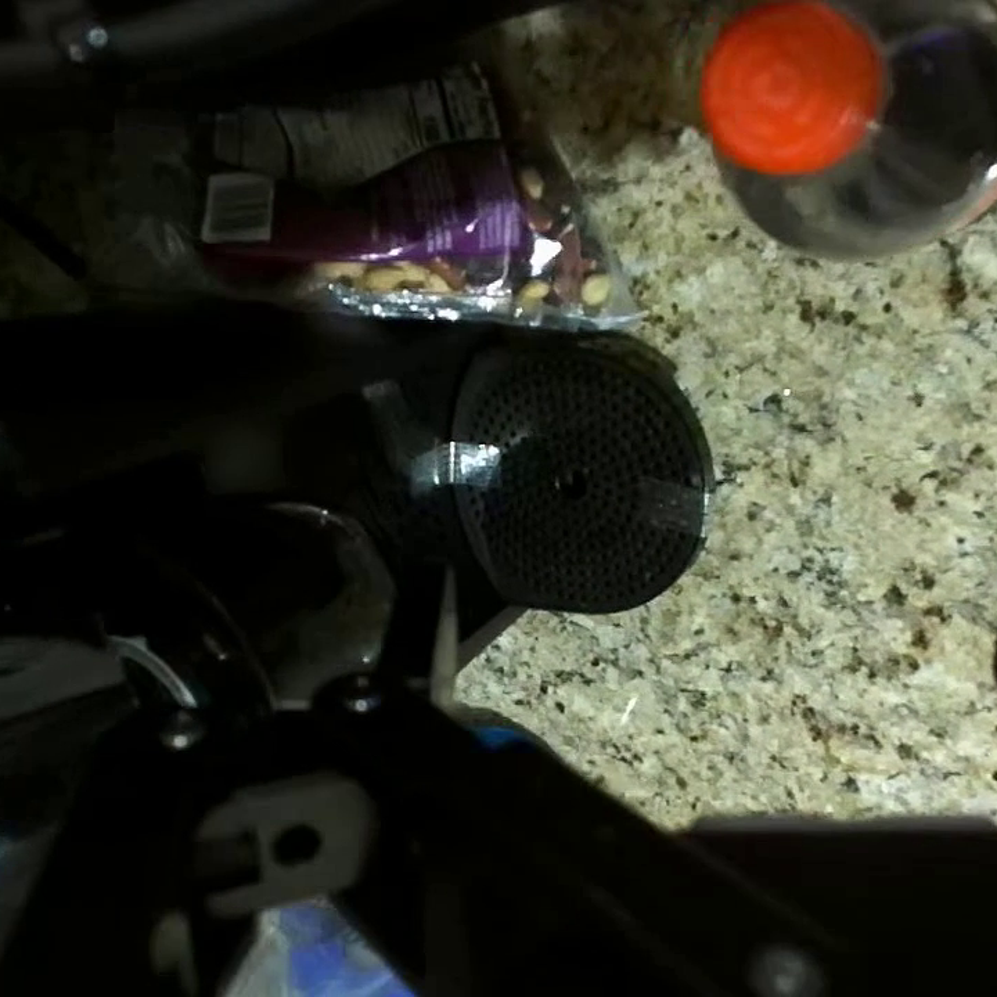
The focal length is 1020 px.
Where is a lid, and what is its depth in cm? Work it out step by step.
Position in the image: (796, 71)
Opposite edges: (701, 87), (884, 87)
Size in pixels = 884 − 701 = 183 px
True size ≈ 3.2 cm
Depth = focal length × true size / size in pixels = 1020 × 3.2 / 183 = 17.8 cm
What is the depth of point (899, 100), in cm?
22.0
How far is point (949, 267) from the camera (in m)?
0.39
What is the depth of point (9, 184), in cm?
51.2
